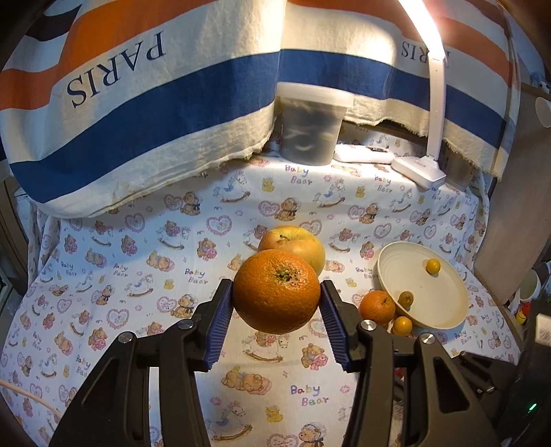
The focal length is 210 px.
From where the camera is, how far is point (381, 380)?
0.048 metres

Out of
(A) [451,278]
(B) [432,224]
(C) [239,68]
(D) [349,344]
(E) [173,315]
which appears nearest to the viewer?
(D) [349,344]

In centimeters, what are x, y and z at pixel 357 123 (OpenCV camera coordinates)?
(13.1, -16.6, 28.3)

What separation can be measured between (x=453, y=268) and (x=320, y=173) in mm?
321

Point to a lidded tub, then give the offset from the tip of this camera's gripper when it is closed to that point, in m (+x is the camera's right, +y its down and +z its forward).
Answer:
(310, 127), offset (0.045, -0.162, 0.110)

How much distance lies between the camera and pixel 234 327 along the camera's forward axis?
225 millimetres

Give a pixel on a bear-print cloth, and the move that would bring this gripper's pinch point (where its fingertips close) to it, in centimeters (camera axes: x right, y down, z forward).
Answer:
(138, 275), offset (-20.4, 3.4, 13.4)

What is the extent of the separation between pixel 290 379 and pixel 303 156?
0.266 meters

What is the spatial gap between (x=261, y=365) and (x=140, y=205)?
0.848 ft

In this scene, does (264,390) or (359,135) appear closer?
(264,390)

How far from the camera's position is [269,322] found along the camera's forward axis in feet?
0.323

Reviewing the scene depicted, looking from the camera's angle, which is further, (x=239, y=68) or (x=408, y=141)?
(x=408, y=141)

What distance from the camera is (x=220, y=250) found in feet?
1.007

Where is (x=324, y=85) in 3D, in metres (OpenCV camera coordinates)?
(0.076, -0.220, 0.261)

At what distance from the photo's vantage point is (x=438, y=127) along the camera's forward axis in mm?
252

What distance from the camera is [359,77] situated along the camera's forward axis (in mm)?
233

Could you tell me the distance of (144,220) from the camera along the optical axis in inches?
10.55

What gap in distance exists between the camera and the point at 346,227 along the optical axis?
31.6cm

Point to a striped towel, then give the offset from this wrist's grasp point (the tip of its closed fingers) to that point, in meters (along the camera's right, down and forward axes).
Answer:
(155, 120), offset (-0.120, -0.145, 0.039)

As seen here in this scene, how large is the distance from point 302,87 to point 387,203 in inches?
8.42
